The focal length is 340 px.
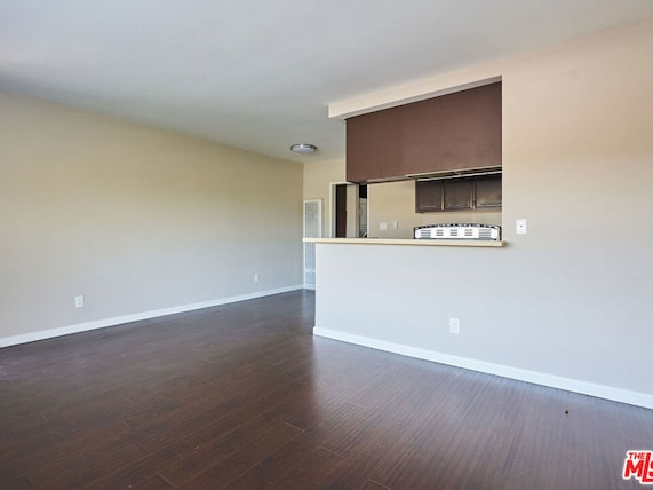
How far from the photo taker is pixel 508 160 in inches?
108

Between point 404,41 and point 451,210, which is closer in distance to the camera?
point 404,41

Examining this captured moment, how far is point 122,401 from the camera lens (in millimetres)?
2258

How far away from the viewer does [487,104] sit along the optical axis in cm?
295

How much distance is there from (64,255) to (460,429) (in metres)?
4.11

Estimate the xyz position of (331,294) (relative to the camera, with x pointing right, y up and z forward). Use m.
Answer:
(0.04, -0.54, 3.74)

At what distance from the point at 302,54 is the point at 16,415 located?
3.13m

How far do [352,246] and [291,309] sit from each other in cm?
187

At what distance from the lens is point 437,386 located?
257 centimetres

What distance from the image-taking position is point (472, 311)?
9.53 ft

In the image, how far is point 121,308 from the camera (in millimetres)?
4151

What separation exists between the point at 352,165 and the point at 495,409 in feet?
8.40

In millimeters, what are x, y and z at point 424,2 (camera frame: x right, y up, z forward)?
(582, 1441, 2062)

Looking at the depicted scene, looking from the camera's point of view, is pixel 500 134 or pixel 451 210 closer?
pixel 500 134

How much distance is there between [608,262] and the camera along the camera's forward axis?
7.94 ft

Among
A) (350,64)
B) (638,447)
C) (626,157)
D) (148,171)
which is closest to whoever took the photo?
(638,447)

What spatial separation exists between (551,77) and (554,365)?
212 cm

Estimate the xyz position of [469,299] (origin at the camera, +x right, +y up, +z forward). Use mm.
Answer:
(1193, -456, 2920)

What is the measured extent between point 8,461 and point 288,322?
2.89 m

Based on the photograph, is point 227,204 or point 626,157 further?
point 227,204

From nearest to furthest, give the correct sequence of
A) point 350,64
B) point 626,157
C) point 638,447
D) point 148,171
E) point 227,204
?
point 638,447 → point 626,157 → point 350,64 → point 148,171 → point 227,204

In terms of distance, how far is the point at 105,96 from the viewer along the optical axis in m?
3.38

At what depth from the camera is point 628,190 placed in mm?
2363
